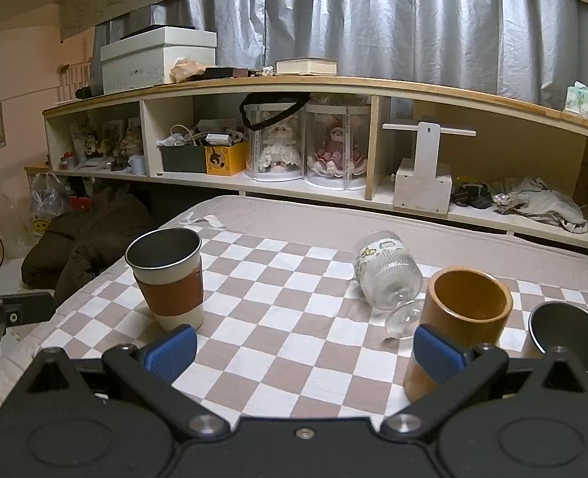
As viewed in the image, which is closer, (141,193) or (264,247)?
(264,247)

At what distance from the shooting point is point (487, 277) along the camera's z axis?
0.243m

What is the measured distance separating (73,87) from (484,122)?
2.560 meters

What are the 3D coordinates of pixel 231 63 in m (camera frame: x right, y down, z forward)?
(-0.221, -0.607, 1.042)

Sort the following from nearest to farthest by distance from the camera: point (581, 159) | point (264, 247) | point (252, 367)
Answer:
1. point (252, 367)
2. point (264, 247)
3. point (581, 159)

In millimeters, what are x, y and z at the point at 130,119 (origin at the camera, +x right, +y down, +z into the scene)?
(-692, -503, 1241)

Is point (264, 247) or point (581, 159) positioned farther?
point (581, 159)

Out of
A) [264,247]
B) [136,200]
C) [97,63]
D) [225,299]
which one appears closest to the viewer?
[225,299]

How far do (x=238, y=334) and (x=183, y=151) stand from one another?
2.568 ft

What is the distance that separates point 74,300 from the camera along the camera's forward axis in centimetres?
50.5

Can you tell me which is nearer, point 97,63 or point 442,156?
point 442,156

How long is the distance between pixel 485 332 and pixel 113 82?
116.6 cm

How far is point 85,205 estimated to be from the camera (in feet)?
4.117

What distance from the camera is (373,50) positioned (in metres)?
0.896

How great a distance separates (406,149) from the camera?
86.7 cm

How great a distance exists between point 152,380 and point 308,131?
2.874 ft

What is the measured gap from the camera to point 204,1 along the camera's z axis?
992 millimetres

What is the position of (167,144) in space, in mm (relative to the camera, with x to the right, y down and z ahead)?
(-406, -300, 996)

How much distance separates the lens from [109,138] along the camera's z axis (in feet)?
4.243

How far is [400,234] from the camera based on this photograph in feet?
2.139

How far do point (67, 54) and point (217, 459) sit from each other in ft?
9.000

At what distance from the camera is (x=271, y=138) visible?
89.5cm

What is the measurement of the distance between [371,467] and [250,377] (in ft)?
0.943
